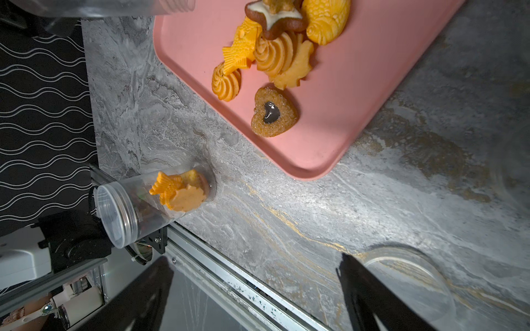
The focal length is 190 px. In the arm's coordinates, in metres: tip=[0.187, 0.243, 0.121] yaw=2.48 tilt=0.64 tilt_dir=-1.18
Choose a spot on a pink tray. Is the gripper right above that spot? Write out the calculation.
Pink tray: at (361, 66)
Going straight down, the gripper lands at: (318, 199)
Gap right in the image ~ 0.030 m
Gap up in the image ~ 0.112 m
Image right, in the arm's axes = (cos(yaw), sin(yaw)) = (cos(2.48), sin(2.48)) = (-0.789, 0.614)
Image up, in the arm's axes = (-sin(yaw), cos(yaw)) = (-0.614, -0.789)
Move = gap right * image right + gap up * image up = 0.030 * (-0.789, 0.614) + 0.112 * (-0.614, -0.789) = (-0.092, -0.070) m
Target = tip + move = (0.187, 0.243) + (-0.092, -0.070) = (0.095, 0.173) m
Length of the move = sqrt((-0.092)**2 + (-0.070)**2) = 0.116 m
Lined up (within 0.02 m)? 0.116 >= 0.02, so no
